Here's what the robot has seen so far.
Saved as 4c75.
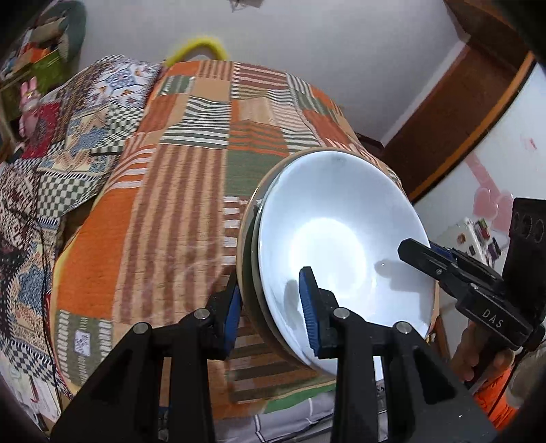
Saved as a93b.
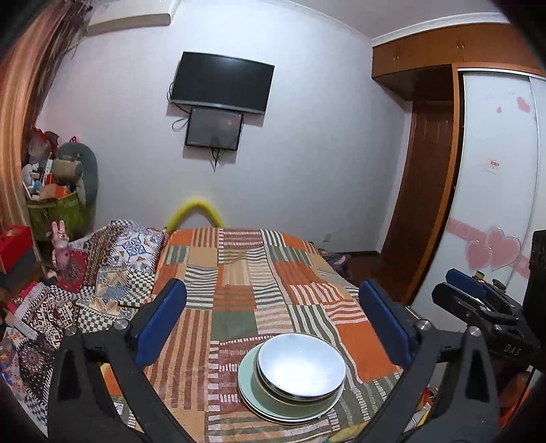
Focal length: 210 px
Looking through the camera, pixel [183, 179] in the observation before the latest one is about 285 mm away.
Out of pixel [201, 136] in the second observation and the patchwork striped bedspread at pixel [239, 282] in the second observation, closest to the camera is the patchwork striped bedspread at pixel [239, 282] in the second observation.
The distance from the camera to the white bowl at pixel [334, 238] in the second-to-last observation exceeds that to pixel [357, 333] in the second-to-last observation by 94 mm.
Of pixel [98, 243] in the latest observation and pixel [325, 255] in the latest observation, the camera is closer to pixel [98, 243] in the latest observation.
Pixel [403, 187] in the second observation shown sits 2107 mm from the camera.
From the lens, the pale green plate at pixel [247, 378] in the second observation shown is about 290 mm away.
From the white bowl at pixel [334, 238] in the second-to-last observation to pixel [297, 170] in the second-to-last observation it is 66 mm.
